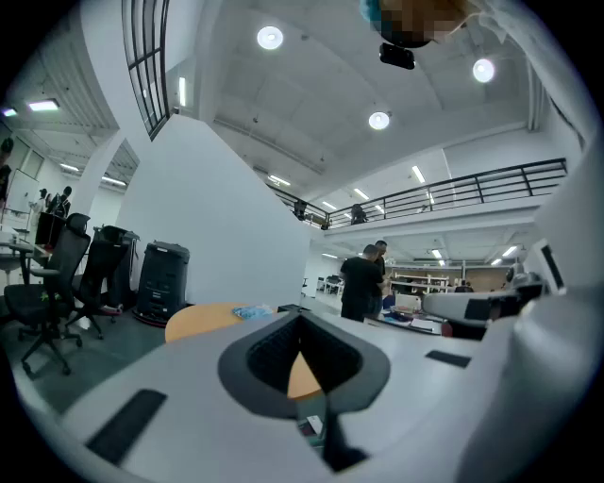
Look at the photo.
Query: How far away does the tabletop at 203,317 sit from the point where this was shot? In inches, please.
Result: 25.3 in
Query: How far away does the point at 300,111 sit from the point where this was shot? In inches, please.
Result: 142.4 in
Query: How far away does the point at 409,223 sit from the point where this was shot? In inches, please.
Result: 115.6 in
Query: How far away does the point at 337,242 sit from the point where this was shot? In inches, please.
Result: 218.4 in
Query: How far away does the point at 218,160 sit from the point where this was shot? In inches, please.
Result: 86.8 in
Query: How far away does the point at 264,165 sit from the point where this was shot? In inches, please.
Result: 248.1 in
